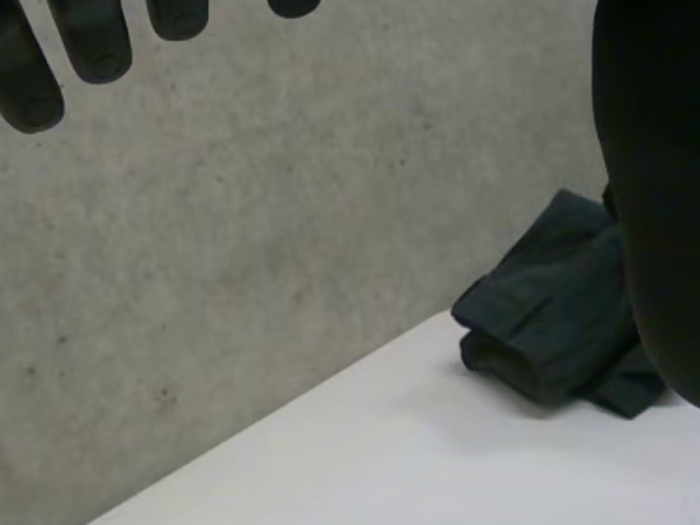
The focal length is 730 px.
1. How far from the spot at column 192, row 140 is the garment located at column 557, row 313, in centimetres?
41.3 cm
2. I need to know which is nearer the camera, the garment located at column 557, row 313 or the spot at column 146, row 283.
The garment located at column 557, row 313
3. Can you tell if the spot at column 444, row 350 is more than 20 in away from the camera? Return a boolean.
True
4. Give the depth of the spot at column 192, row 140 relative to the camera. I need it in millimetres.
772 mm
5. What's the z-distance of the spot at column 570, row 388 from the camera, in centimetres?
59.3 cm
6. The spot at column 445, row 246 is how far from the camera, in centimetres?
103.4 cm
